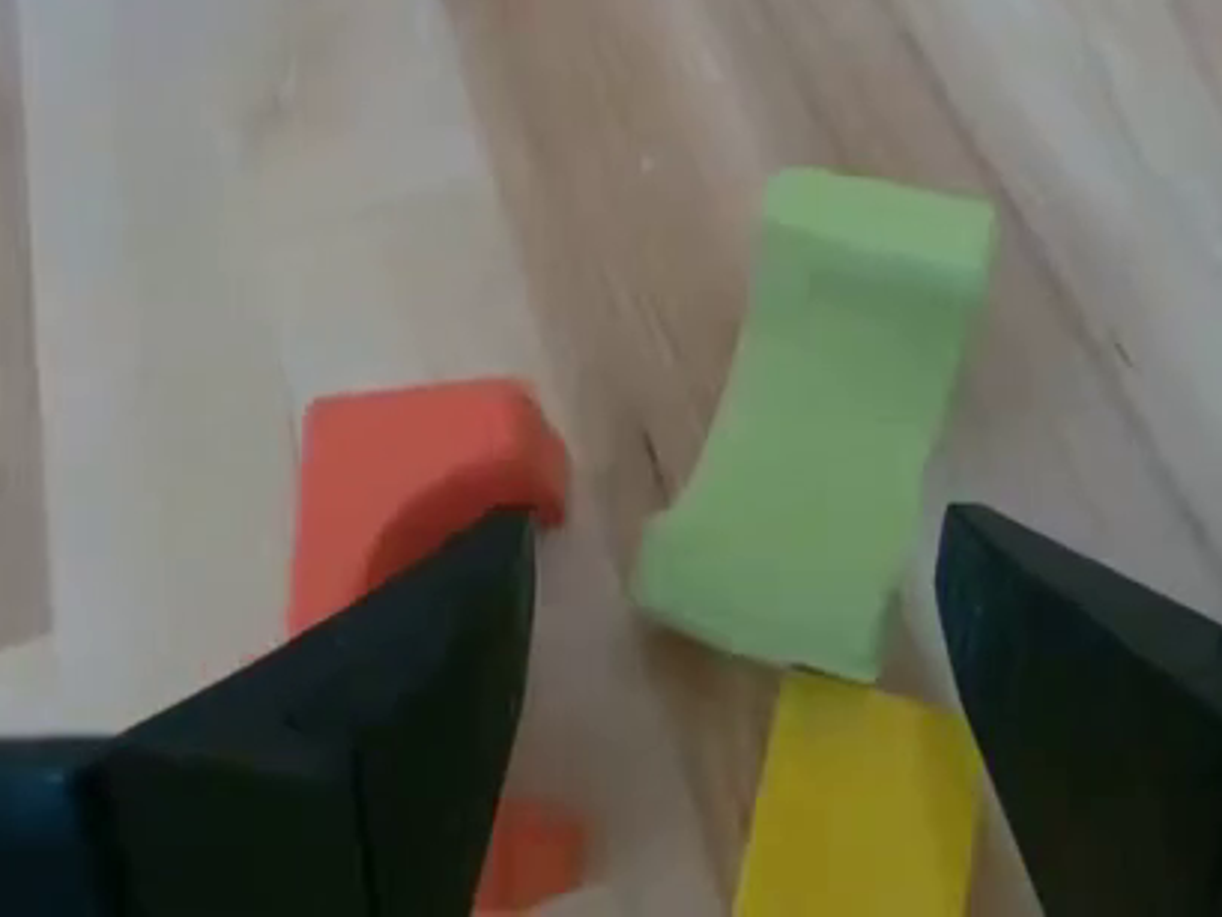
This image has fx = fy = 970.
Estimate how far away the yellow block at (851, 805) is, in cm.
10.8
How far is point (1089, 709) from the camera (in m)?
0.075
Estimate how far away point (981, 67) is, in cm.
16.2
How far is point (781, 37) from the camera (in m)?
0.170
